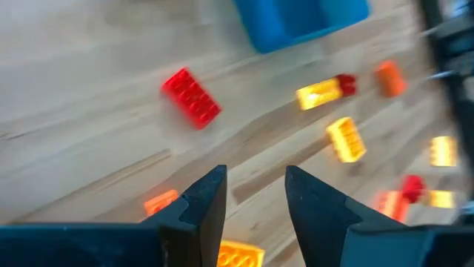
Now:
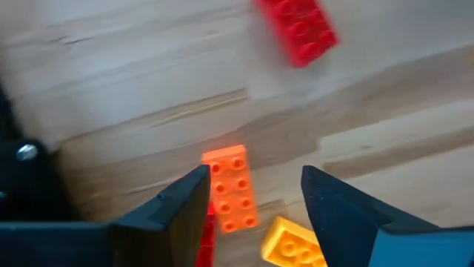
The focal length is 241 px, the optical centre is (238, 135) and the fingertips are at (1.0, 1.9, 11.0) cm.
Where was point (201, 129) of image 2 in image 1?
[139, 184]
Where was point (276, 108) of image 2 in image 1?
[191, 158]
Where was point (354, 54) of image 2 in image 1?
[232, 115]
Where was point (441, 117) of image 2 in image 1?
[292, 143]
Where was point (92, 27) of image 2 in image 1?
[36, 122]
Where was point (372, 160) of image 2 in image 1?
[261, 179]
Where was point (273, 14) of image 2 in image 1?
[178, 99]
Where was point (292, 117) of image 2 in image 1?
[203, 162]
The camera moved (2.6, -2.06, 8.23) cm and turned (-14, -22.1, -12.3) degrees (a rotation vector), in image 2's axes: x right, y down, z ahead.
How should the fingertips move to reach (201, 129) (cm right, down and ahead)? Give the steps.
In image 1: (139, 184)
Lens distortion: small
Without the rotation = (139, 184) rotated by (14, 22.1, 12.3) degrees = (236, 112)
Parallax in x = 236 - 201 = 35 px
Pixels from centre = 236 - 238 = -2 px
Depth = (focal length * move right - pixels from centre * move ahead) / parallax = (241 * 2.6 - (-2) * 8.23) / 35 = (626.6 - (-16.46)) / 35 = 643.06 / 35 = 18.4 cm
Right of the camera = (x - centre x) * depth / focal length = (201 - 238) * 18.4 / 241 = -2.8 cm
Down from the camera = (y - centre y) * depth / focal length = (129 - 135) * 18.4 / 241 = -0.5 cm
From the fingertips = (right, down, depth) - fingertips = (-2.8, -0.5, 18.4) - (1.0, 1.9, 11.0) = (-3.8, -2.4, 7.4) cm
Between the fingers? no
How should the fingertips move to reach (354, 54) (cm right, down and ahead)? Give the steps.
In image 1: (232, 115)
Lens distortion: small, but the shift is too small to rely on once the turn is undone
Depth by eye ≈ 19.0 cm
Right of the camera = (x - centre x) * depth / focal length = (354 - 238) * 19.0 / 241 = 9.1 cm
Down from the camera = (y - centre y) * depth / focal length = (54 - 135) * 19.0 / 241 = -6.4 cm
From the fingertips = (right, down, depth) - fingertips = (9.1, -6.4, 19.0) - (1.0, 1.9, 11.0) = (8.1, -8.3, 8.0) cm
Between the fingers? no
